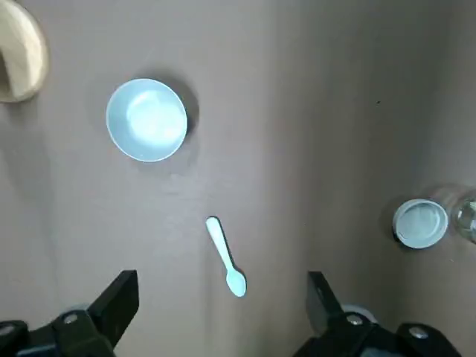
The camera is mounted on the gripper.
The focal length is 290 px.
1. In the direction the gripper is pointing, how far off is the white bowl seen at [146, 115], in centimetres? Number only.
31.6
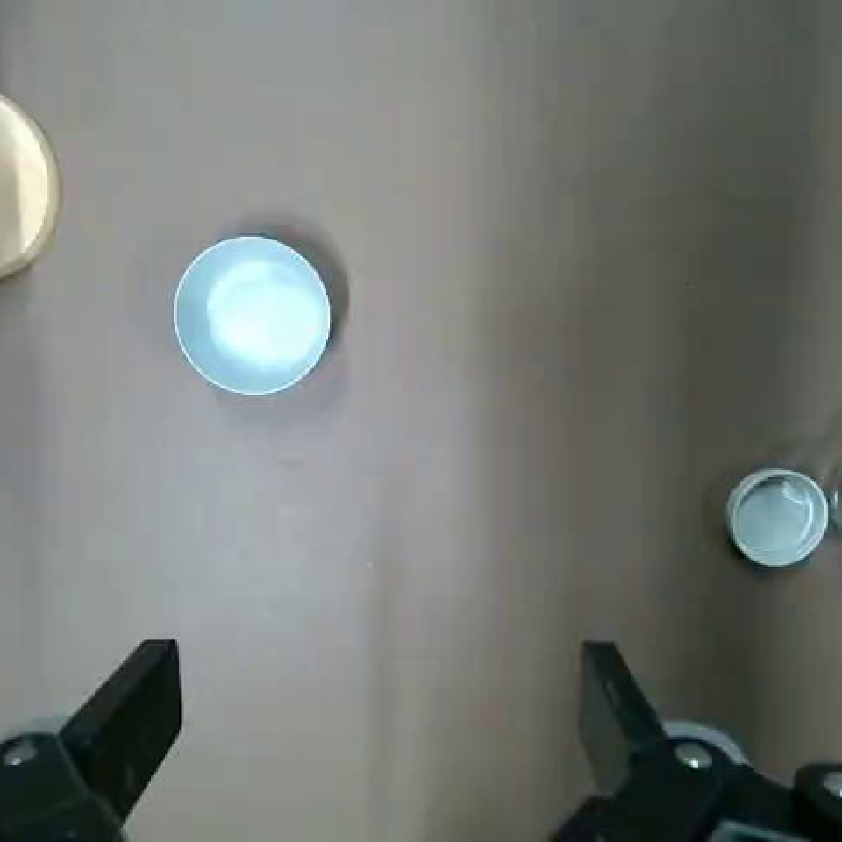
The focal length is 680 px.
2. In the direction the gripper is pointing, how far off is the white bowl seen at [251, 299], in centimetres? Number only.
41.3
